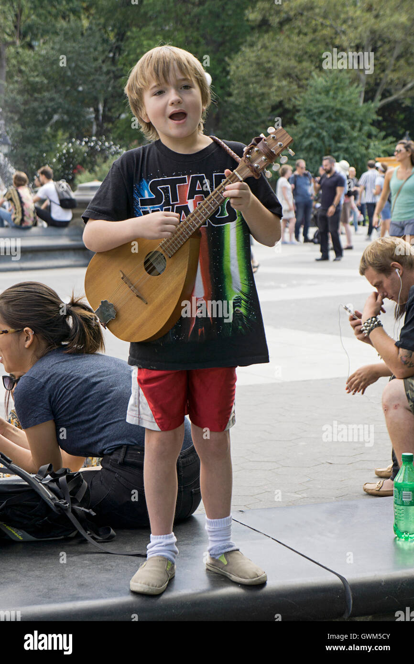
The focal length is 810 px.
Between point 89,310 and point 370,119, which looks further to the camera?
point 370,119

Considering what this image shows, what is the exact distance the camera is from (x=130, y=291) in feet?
9.27

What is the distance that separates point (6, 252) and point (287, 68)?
96.9 ft

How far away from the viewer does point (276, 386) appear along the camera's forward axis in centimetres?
649

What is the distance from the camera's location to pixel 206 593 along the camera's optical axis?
9.01 ft

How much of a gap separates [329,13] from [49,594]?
42.1m

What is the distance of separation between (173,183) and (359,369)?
1.53 metres

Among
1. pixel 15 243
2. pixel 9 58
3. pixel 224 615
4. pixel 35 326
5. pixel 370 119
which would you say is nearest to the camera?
pixel 224 615

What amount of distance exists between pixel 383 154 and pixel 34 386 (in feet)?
126

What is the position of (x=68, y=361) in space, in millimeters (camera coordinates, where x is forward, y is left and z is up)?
(3387, 577, -124)

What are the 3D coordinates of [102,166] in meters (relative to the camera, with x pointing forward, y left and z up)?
(37.09, 4.75, 7.52)

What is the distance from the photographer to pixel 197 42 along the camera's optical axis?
150 feet

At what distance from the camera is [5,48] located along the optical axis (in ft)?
153

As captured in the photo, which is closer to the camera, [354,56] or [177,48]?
[177,48]

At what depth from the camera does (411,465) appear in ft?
10.9

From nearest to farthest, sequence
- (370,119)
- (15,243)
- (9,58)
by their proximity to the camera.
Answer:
(15,243), (370,119), (9,58)

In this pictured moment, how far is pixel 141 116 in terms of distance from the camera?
286 centimetres

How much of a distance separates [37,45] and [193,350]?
48.4m

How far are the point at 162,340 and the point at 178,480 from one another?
770 millimetres

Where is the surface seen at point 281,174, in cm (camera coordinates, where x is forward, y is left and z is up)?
(2078, -190, 402)

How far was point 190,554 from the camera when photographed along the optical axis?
3.07 meters

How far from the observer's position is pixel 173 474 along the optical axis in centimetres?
284

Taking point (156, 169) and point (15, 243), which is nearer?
point (156, 169)
